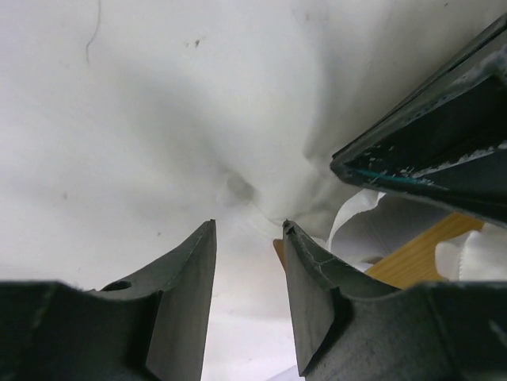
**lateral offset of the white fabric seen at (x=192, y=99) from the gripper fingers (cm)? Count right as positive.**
-2.1

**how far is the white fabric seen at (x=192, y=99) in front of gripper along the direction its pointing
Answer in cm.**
2.1

